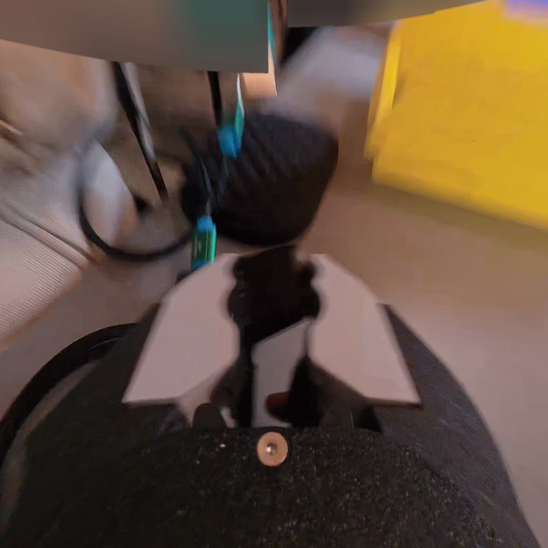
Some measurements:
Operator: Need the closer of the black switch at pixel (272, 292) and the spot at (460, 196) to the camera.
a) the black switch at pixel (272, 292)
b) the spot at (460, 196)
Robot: a)
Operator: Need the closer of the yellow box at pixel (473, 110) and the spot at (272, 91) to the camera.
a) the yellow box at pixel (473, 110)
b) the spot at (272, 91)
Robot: a)
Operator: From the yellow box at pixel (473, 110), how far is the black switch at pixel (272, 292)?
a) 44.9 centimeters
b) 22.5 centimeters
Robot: b)
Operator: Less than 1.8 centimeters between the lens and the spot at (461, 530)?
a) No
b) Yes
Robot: a)
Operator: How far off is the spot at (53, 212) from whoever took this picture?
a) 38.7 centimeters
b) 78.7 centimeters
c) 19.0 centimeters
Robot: c)
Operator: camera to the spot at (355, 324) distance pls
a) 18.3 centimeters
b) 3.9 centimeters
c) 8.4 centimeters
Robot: c)
